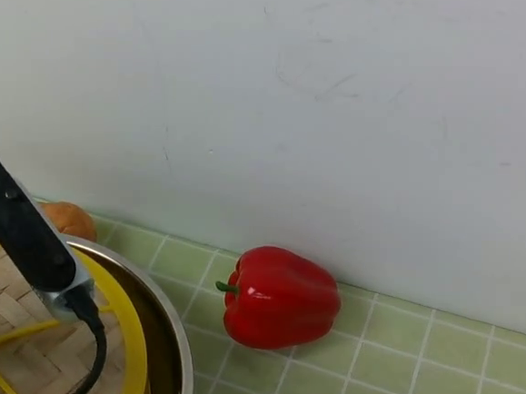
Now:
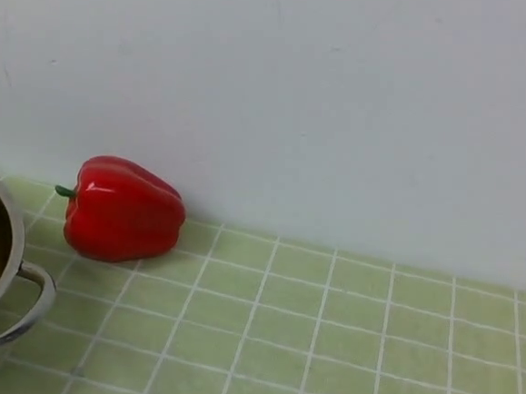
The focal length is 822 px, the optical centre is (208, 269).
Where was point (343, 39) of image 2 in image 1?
[514, 160]
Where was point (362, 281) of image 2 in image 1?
[518, 369]
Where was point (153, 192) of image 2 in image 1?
[310, 293]
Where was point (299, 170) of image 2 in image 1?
[457, 259]
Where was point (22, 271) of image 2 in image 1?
out of view
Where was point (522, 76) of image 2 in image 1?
out of view
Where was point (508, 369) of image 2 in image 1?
out of view
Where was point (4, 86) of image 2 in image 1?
[163, 168]
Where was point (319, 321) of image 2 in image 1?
out of view
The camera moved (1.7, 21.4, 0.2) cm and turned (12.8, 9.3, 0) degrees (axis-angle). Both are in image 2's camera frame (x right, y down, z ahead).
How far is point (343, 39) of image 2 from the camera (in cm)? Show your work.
Match in image 1: (514, 160)
Lens distortion: small
Without the rotation = (514, 160) rotated by (-12.8, -9.3, 0) degrees = (368, 346)
Parallax in y = 346 - 39 = 307 px
Pixels from centre = 346 - 269 = 77 px
Depth = (focal length * move down - pixels from centre * move ahead) / parallax = (822 * 21.4 - 77 * 0.2) / 307 = (17590.8 - 15.4) / 307 = 17575.4 / 307 = 57.2 cm
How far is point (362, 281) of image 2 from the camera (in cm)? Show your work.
Match in image 1: (518, 369)
Lens distortion: small
Without the rotation = (518, 369) rotated by (-12.8, -9.3, 0) degrees = (385, 555)
Parallax in y = 555 - 281 = 274 px
Pixels from centre = 555 - 269 = 286 px
Depth = (focal length * move down - pixels from centre * move ahead) / parallax = (822 * 21.4 - 286 * 0.2) / 274 = (17590.8 - 57.2) / 274 = 17533.6 / 274 = 64.0 cm
